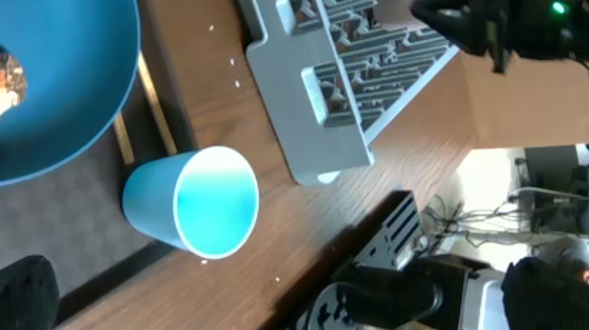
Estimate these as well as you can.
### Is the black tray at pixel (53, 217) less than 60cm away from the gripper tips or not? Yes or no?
yes

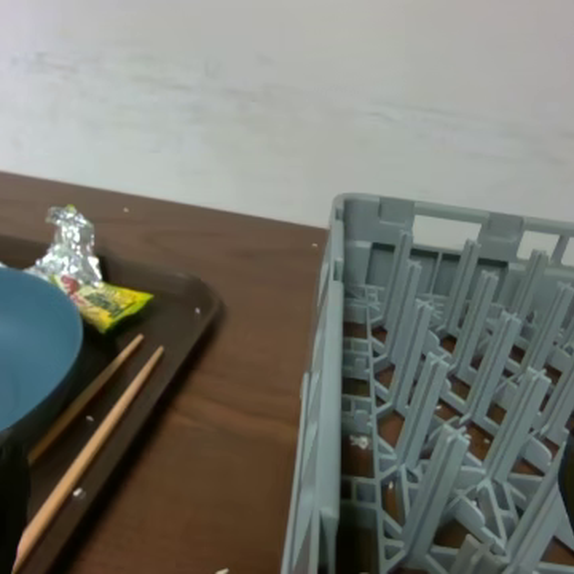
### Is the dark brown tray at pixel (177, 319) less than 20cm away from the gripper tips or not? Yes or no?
no

